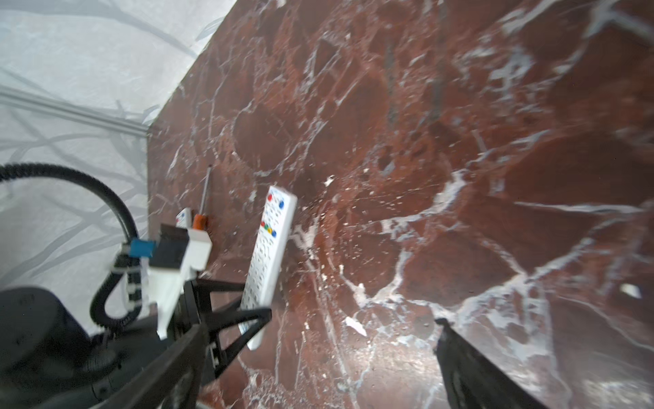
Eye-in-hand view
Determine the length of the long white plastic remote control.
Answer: It's about 13.5 cm long.
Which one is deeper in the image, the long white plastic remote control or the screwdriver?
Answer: The farther one is the screwdriver.
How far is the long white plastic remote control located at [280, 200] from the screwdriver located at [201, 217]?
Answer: approx 28.2 cm
